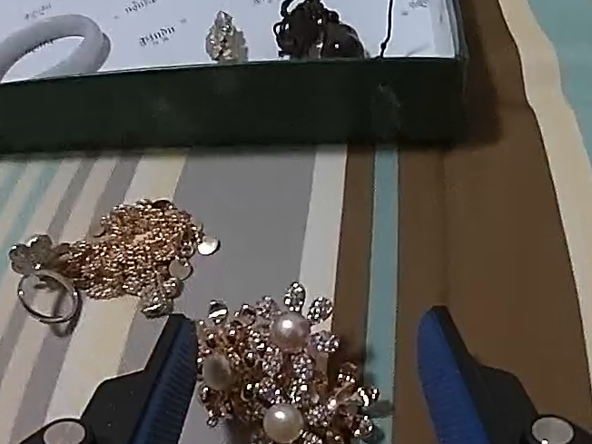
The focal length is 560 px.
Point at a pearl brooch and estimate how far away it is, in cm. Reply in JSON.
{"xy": [290, 390], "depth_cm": 12.1}
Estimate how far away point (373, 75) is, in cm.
16.4
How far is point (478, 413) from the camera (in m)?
0.081
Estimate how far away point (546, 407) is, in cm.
11.9
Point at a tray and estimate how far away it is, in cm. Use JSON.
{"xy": [158, 123], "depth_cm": 18.8}
